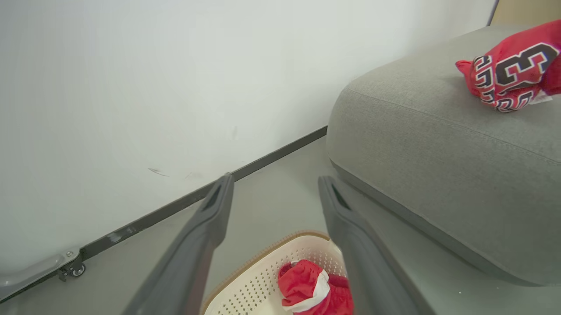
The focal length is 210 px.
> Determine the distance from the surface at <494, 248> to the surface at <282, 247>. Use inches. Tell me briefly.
Approximately 16.6 in.
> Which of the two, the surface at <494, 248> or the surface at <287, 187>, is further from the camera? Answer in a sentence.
That's the surface at <287, 187>.
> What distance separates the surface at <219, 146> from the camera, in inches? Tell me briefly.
Close to 29.6 in.
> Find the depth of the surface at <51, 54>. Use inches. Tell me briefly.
16.5 in or so.
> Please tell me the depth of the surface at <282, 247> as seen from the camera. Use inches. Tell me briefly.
18.0 in or so.
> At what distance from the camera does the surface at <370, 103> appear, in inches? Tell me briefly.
20.6 in or so.
